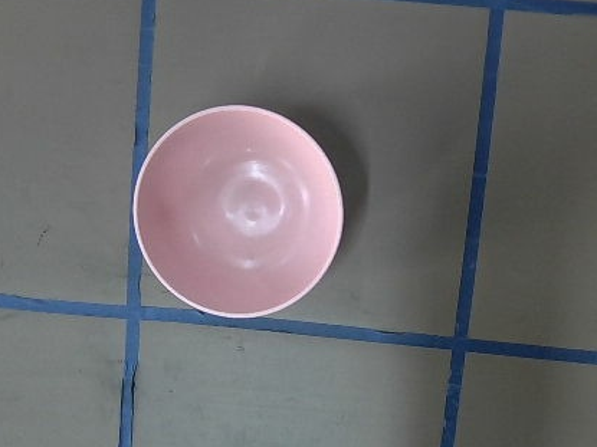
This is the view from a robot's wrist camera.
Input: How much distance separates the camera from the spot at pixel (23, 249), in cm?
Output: 50.3 cm
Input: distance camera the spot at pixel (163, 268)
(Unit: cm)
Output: 43.8 cm
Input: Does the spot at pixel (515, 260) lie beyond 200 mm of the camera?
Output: yes
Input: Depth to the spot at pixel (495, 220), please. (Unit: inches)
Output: 18.1 in
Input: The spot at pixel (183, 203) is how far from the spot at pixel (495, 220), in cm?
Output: 21.7 cm
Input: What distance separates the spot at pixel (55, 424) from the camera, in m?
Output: 0.509 m
